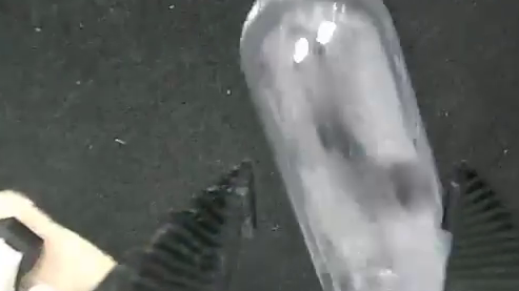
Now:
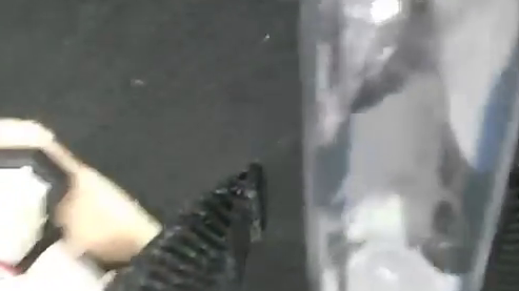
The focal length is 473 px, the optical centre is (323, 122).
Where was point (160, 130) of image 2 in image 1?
[139, 182]
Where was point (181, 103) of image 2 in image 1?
[160, 155]
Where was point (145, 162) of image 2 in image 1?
[123, 215]
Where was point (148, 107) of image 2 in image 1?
[129, 163]
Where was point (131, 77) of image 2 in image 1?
[114, 137]
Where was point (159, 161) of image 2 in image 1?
[136, 212]
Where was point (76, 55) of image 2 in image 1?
[62, 124]
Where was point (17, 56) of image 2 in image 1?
[1, 131]
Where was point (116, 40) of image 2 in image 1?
[102, 107]
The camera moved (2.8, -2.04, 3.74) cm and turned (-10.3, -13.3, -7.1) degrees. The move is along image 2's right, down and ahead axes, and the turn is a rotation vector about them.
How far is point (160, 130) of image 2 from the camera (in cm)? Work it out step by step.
In image 1: (139, 182)
Lens distortion: small
Without the rotation = (139, 182) rotated by (10.3, 13.3, 7.1) degrees = (257, 80)
Shift in x = 257 − 160 = 97 px
Pixels from centre = 257 − 323 = -66 px
Depth = (focal length × move right − pixels from centre × move ahead) / shift = (473 × 2.8 − (-66) × 3.74) / 97 = (1324.4 − (-246.84)) / 97 = 1571.24 / 97 = 16.2 cm
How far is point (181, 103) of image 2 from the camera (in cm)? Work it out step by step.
In image 1: (160, 155)
Lens distortion: small
Without the rotation = (160, 155) rotated by (10.3, 13.3, 7.1) degrees = (277, 57)
Shift in x = 277 − 181 = 96 px
Pixels from centre = 277 − 323 = -46 px
Depth = (focal length × move right − pixels from centre × move ahead) / shift = (473 × 2.8 − (-46) × 3.74) / 96 = (1324.4 − (-172.04)) / 96 = 1496.44 / 96 = 15.6 cm
